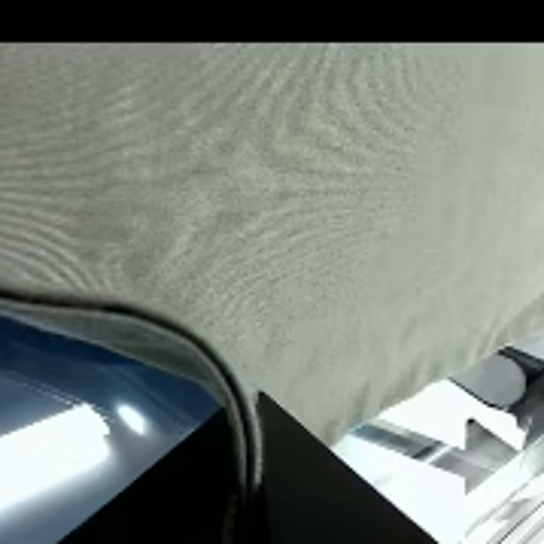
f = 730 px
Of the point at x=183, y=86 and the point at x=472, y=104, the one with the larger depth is the point at x=472, y=104.
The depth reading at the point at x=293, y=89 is 19.0 cm.
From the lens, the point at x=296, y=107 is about 19.3 cm away.
